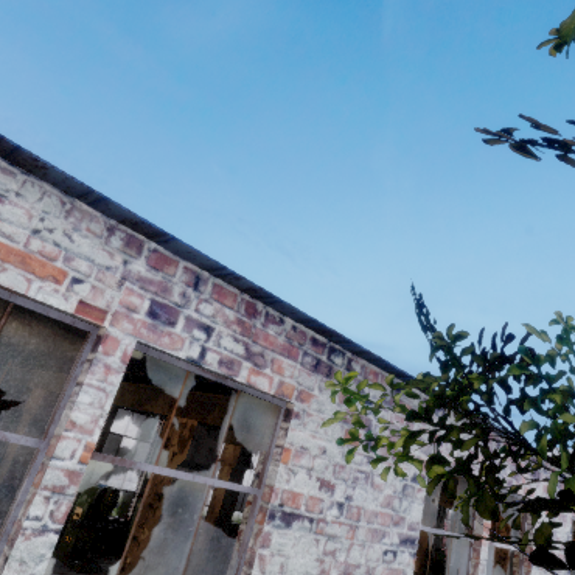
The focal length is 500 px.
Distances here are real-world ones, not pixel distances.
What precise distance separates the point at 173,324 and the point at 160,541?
453 cm

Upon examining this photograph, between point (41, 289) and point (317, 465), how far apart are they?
3026 mm

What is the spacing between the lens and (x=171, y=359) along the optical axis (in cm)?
405

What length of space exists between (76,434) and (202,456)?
14.1ft

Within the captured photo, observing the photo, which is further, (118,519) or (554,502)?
(118,519)

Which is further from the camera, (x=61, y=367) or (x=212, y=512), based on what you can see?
(x=212, y=512)

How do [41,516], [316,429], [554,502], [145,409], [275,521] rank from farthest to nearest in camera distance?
[145,409], [316,429], [275,521], [41,516], [554,502]

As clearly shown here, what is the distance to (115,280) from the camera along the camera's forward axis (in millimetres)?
3640

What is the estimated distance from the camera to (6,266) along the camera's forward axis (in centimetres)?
317

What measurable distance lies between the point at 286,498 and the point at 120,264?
2587 mm

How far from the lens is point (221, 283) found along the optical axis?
168 inches

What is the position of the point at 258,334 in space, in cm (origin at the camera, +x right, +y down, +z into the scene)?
(-25, 42, 452)

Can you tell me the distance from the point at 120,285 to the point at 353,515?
3431mm

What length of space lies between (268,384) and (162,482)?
3.75 meters

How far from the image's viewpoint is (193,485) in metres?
7.46

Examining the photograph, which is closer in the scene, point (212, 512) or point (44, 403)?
point (44, 403)

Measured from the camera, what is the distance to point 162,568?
23.2 ft

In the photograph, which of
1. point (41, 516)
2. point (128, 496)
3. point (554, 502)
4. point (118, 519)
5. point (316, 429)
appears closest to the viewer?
point (554, 502)

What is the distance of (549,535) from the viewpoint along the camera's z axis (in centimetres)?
338

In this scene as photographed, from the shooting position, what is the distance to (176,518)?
7.25 meters

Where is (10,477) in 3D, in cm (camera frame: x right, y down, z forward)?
(-592, 406, 1130)

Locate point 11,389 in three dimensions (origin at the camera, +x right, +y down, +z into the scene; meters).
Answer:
(-7.44, 2.73, 14.16)

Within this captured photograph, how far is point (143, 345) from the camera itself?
3.89 m
